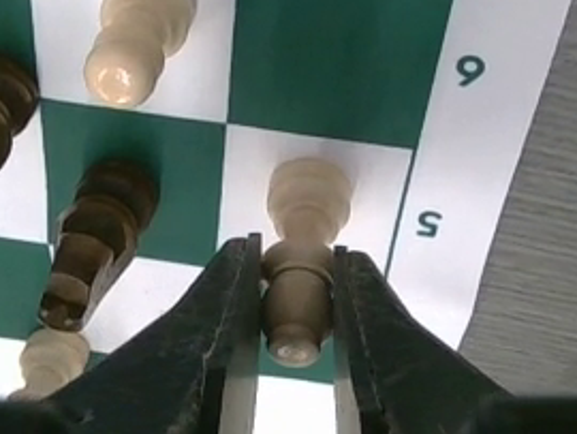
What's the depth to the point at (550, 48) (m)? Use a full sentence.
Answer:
From where the picture was taken, the point at (550, 48) is about 0.14 m away.
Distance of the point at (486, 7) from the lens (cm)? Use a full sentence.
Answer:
Seen from the camera, the point at (486, 7) lies at a depth of 14 cm.
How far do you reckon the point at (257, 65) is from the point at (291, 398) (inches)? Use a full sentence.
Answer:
From the point at (257, 65) to the point at (291, 398) it is 4 in.
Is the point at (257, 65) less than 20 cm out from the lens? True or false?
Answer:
true
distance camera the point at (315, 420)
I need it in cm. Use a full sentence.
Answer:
The range from the camera to the point at (315, 420) is 22 cm.
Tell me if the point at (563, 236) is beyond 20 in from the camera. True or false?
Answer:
false
